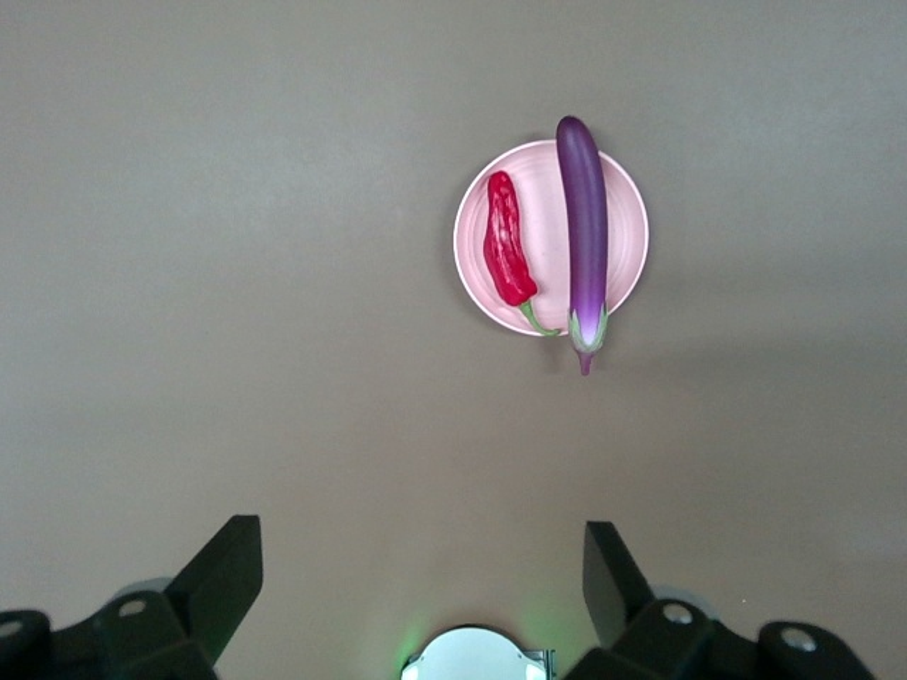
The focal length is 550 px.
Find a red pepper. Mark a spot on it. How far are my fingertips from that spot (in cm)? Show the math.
Where the fingertips would meet: at (423, 553), depth ≈ 16.4 cm
Red pepper: at (505, 258), depth ≈ 55.9 cm
Forward = object depth - fingertip depth = 55.9 - 16.4 = 39.5 cm
Right of the fingertips ≈ 5.8 cm
Down from the fingertips ≈ -15.1 cm
Straight-line distance = sqrt(forward^2 + right^2 + down^2) = sqrt(39.5^2 + 5.8^2 + (-15.1)^2) = 42.7 cm
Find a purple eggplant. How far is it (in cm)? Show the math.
Position in the image: (577, 152)
Edge pixels: (577, 119), (593, 355)
Span in pixels = sqrt((593 - 577)^2 + (355 - 119)^2) = 237 px
True span ≈ 22.7 cm
Depth = focal length * true span / span in pixels = 550 * 22.7 / 237 = 52.7 cm
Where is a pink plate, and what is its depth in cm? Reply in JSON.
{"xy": [530, 163], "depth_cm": 56.4}
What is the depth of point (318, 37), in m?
0.555
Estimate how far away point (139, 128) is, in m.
0.586
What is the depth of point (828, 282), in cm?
58.2
